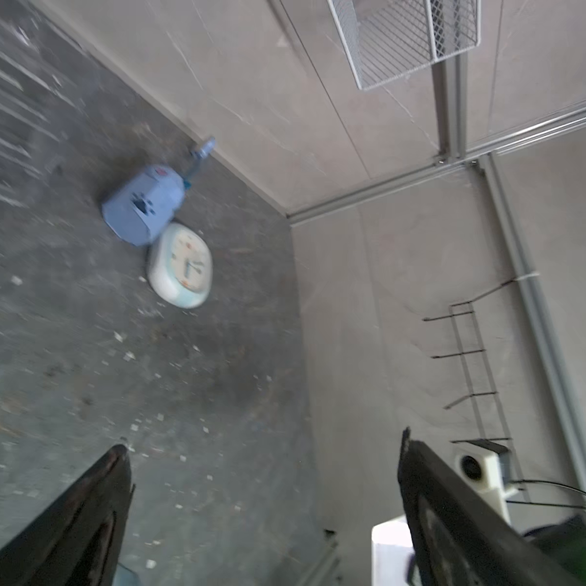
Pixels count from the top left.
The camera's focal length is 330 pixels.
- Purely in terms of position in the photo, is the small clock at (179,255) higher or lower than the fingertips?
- higher
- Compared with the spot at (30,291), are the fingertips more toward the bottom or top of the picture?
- bottom
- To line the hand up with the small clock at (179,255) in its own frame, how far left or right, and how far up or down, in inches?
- 4.4 inches to the left, 3.2 inches down
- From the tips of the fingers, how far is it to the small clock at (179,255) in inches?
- 14.6 inches
